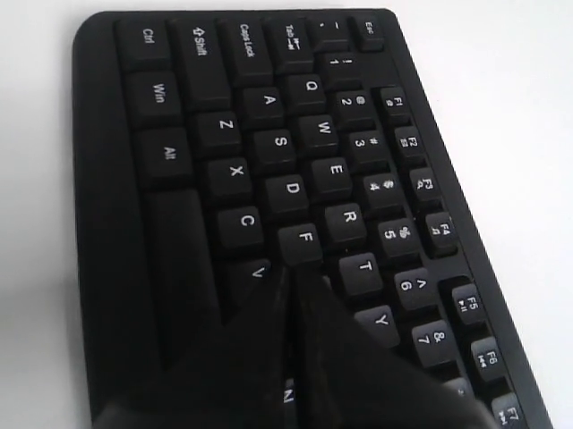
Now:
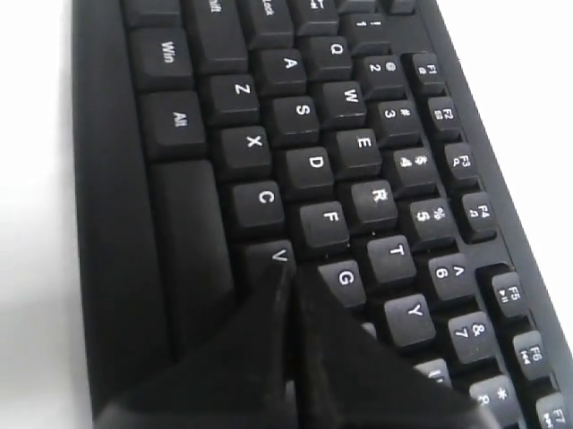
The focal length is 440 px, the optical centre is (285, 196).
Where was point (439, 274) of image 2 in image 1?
[403, 287]
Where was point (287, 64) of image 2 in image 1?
[267, 101]
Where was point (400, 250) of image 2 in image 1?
[369, 266]
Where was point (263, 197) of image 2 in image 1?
[245, 220]
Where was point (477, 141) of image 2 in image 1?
[440, 166]
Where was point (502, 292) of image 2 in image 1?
[461, 302]
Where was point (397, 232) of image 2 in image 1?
[365, 250]
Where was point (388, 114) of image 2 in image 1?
[358, 144]
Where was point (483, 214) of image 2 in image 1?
[445, 232]
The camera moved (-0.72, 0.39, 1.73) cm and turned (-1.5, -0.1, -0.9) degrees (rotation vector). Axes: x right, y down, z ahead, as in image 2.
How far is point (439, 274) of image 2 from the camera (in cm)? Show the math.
Same point in image 1: (403, 287)
Lens distortion: small
With the camera's turn undone = (403, 287) rotated by (1.5, 0.1, 0.9) degrees = (402, 277)
Disparity in x = 402 - 439 = -37 px
Pixels from centre = 402 - 285 = 117 px
Depth = (focal length × move right - pixels from centre × move ahead) / disparity = (440 × (-0.72) - 117 × 1.73) / (-37) = (-316.8 - 202.41) / (-37) = -519.21 / (-37) = 14.0 cm
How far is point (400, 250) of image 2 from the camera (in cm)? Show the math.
Same point in image 1: (369, 266)
Lens distortion: small
With the camera's turn undone = (369, 266) rotated by (1.5, 0.1, 0.9) degrees = (368, 256)
Disparity in x = 368 - 400 = -32 px
Pixels from centre = 368 - 285 = 83 px
Depth = (focal length × move right - pixels from centre × move ahead) / disparity = (440 × (-0.72) - 83 × 1.73) / (-32) = (-316.8 - 143.59) / (-32) = -460.39 / (-32) = 14.4 cm
